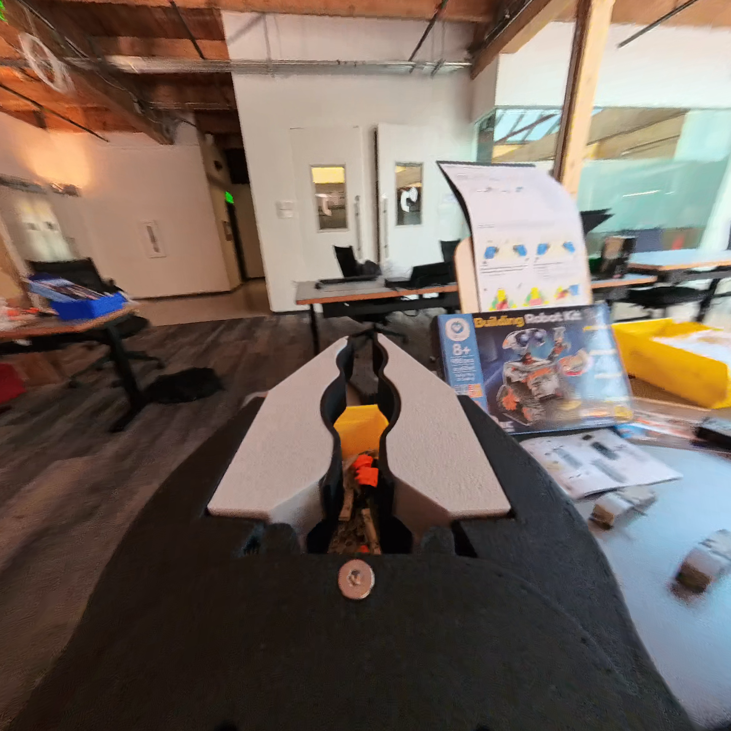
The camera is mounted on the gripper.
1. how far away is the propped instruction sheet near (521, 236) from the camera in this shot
Approx. 0.65 metres.
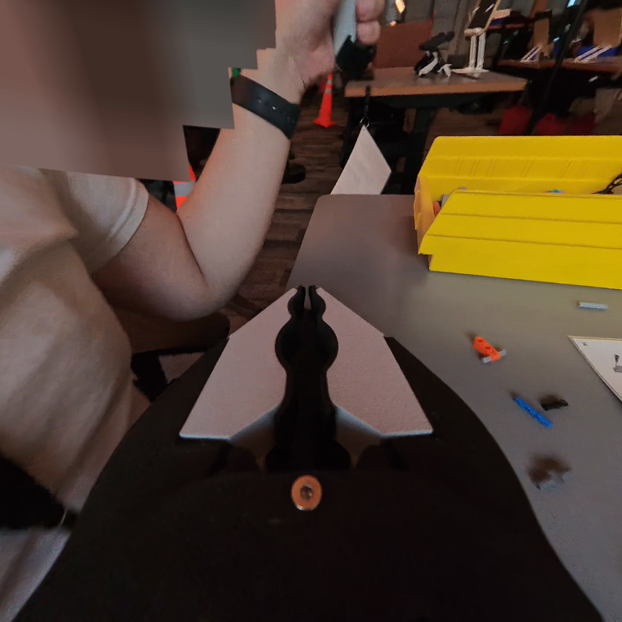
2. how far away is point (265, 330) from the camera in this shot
Approx. 0.10 metres.
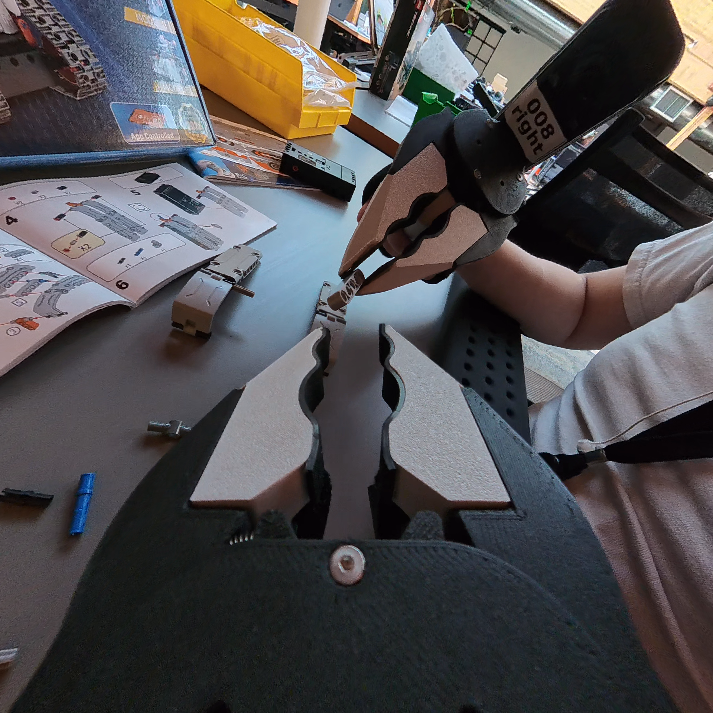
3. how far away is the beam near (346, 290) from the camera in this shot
Approx. 0.14 metres.
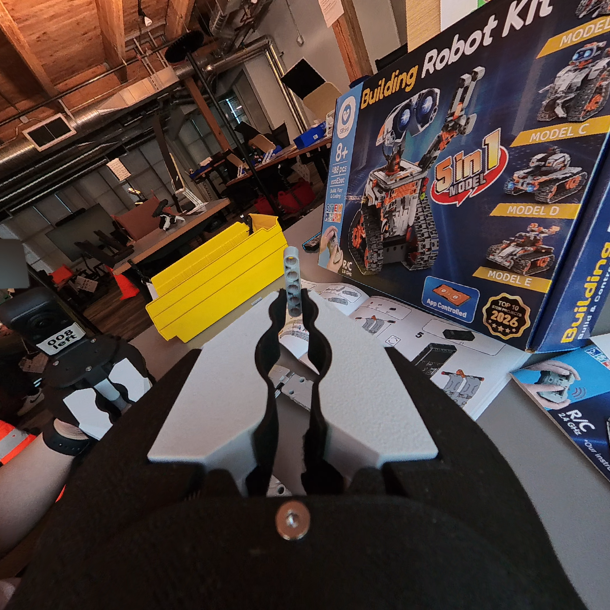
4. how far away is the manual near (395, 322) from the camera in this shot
Approx. 0.31 metres.
